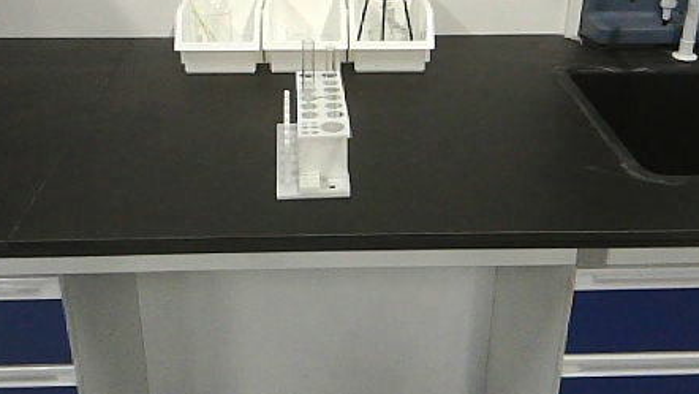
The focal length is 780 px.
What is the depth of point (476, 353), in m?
1.53
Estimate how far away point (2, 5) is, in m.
1.60
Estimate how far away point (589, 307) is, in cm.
105.2
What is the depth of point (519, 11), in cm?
161.0
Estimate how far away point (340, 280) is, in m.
1.44
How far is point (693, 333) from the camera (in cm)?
106.7
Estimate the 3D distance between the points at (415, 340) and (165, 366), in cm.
49.0
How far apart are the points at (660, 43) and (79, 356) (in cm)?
119.8
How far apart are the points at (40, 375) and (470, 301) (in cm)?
77.0
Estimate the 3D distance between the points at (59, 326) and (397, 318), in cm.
65.7
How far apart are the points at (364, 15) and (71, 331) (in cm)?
83.7
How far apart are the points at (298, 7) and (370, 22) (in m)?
0.15
